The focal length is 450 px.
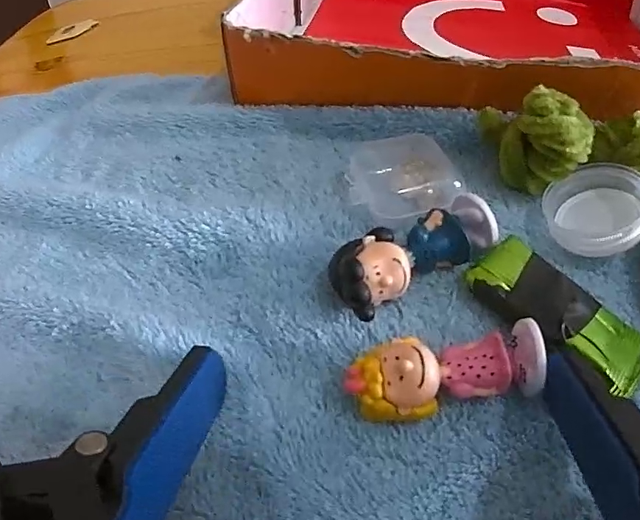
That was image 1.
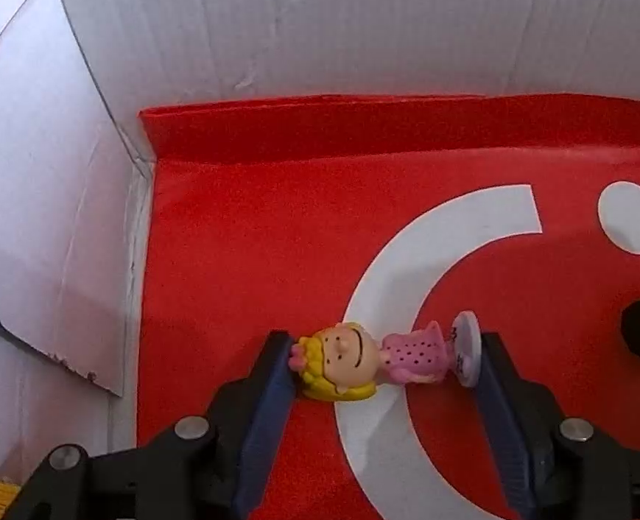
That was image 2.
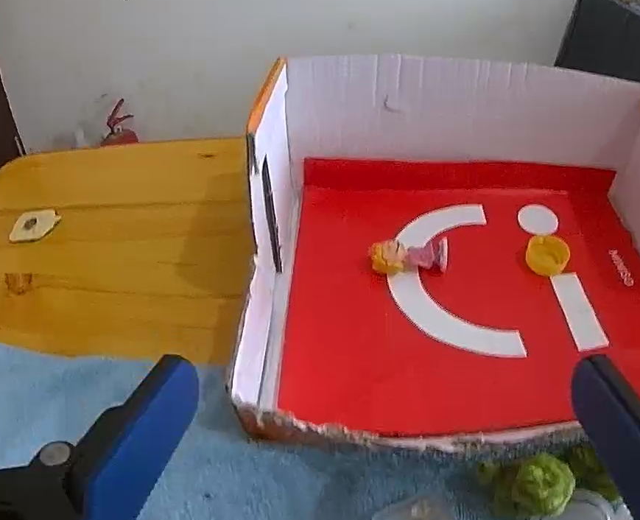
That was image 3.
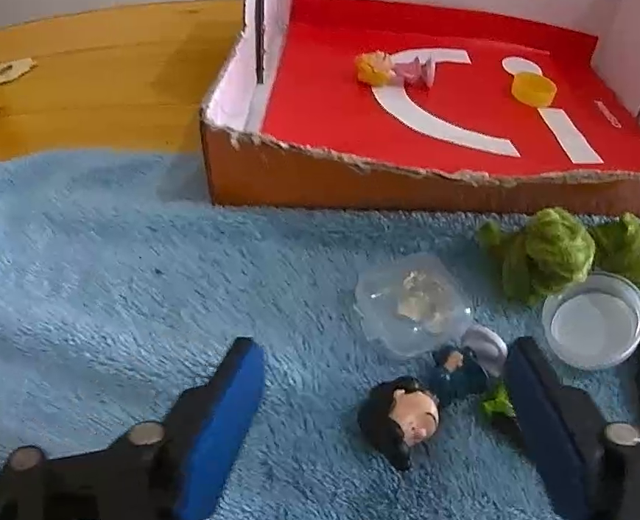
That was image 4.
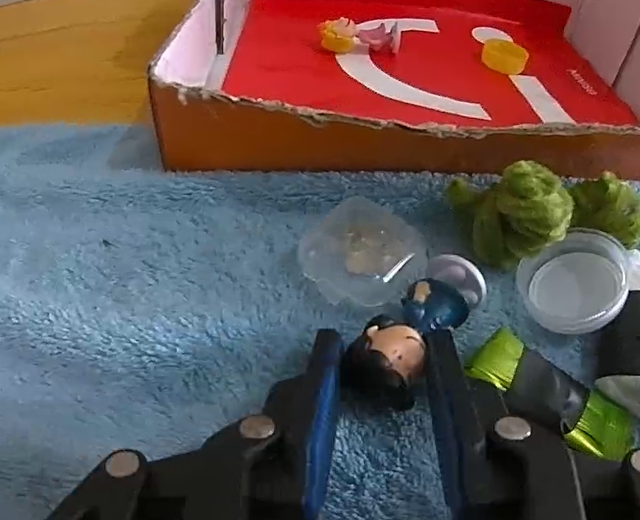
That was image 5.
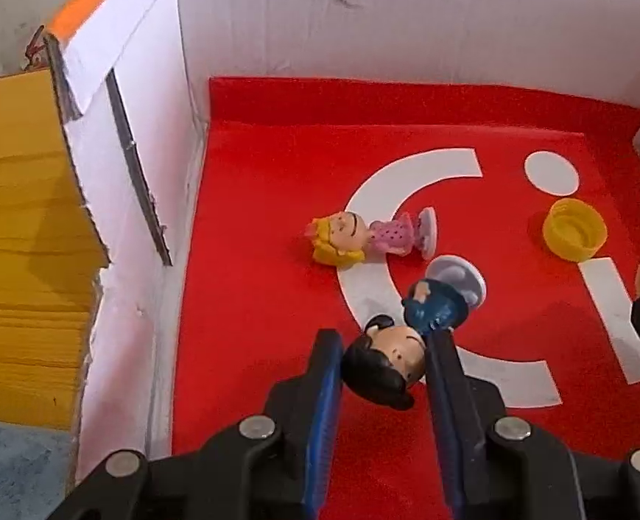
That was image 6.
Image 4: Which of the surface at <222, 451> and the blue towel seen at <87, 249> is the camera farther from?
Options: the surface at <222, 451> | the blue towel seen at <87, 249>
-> the blue towel seen at <87, 249>
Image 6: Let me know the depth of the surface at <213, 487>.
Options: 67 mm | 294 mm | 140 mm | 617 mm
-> 67 mm
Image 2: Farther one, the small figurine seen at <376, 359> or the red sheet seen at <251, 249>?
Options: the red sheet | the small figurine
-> the red sheet
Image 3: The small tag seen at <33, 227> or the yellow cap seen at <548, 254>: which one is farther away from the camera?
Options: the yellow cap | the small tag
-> the small tag
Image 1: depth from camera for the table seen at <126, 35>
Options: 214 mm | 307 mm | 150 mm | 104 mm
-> 307 mm
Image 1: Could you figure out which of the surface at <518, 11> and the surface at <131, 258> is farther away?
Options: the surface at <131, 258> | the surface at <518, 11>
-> the surface at <518, 11>
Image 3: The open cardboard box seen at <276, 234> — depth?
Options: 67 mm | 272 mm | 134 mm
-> 272 mm
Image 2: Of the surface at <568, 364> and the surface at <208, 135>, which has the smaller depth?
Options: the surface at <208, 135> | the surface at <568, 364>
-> the surface at <568, 364>
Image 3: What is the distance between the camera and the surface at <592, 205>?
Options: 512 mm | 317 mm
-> 317 mm
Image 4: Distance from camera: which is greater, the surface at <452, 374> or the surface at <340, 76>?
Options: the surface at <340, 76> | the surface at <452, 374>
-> the surface at <340, 76>
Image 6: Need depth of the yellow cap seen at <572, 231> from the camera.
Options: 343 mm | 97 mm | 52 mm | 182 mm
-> 182 mm
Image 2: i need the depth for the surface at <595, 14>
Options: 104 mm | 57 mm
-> 104 mm
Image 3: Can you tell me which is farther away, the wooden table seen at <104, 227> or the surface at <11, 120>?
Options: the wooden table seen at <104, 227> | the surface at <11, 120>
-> the surface at <11, 120>
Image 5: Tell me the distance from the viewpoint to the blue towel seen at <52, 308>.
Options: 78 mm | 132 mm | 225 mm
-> 132 mm
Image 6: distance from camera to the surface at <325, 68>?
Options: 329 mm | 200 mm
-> 200 mm
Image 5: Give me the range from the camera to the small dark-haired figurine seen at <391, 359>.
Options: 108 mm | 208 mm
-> 108 mm
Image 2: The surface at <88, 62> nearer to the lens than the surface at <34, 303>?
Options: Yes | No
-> No
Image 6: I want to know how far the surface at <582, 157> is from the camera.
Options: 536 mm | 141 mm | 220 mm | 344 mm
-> 220 mm
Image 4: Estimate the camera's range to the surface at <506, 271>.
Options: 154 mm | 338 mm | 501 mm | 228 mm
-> 154 mm
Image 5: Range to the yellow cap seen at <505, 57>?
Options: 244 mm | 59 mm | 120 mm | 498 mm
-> 244 mm
